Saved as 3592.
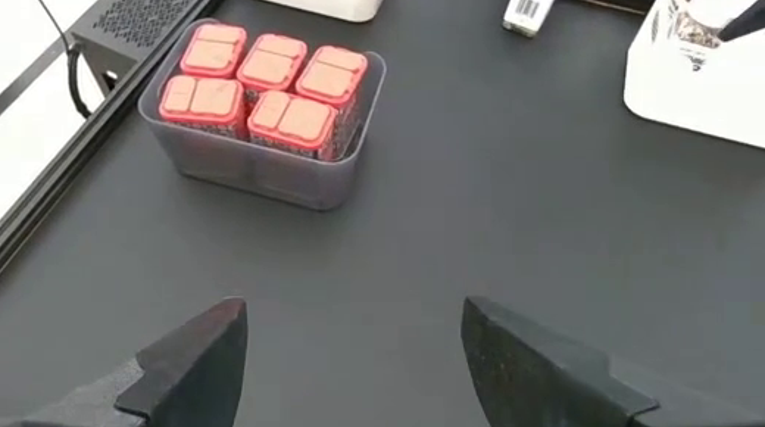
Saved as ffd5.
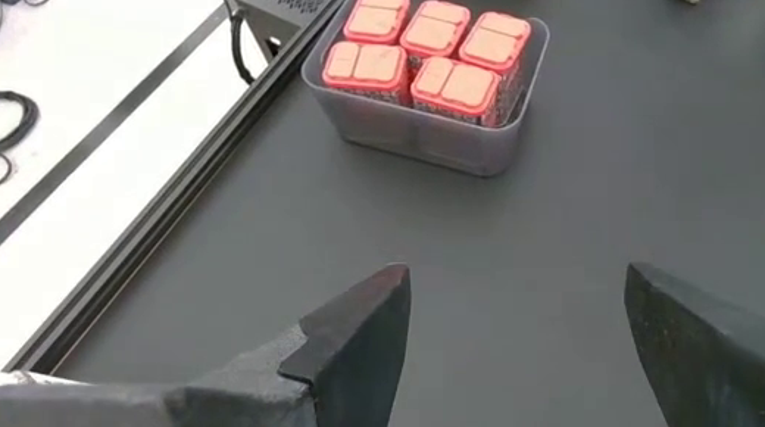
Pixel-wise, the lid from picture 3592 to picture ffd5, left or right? right
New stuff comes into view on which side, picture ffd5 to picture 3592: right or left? right
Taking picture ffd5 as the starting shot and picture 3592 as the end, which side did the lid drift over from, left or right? right
